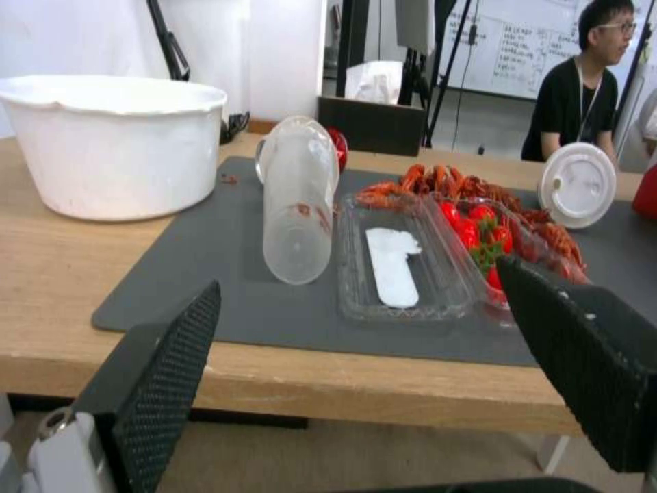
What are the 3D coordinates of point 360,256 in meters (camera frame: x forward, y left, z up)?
(0.338, -0.033, -0.005)

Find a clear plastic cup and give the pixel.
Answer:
(298, 198)

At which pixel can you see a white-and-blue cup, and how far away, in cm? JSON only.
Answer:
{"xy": [577, 185], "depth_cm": 45.3}

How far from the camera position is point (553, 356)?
0.09 metres

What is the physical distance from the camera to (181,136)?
0.35 meters

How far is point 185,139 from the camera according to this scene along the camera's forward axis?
1.150 ft

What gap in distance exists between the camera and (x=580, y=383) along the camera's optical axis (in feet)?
0.26

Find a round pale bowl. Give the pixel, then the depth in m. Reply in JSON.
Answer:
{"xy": [113, 144], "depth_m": 0.312}

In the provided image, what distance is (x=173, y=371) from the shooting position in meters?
0.09

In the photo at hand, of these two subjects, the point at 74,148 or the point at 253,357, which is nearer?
the point at 253,357

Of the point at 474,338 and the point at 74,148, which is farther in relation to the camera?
the point at 74,148

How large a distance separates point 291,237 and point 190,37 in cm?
65.6

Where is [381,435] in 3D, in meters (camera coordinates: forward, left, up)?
(1.136, -0.185, -0.476)

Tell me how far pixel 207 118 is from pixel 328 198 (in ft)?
0.55

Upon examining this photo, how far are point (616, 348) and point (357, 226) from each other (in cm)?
32.3

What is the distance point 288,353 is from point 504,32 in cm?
278.7

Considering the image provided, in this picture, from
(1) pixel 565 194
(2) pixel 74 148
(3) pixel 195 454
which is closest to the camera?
(2) pixel 74 148

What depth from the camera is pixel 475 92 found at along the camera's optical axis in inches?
99.10

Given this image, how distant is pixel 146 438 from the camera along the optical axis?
0.07 m

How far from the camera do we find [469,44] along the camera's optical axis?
7.827 feet
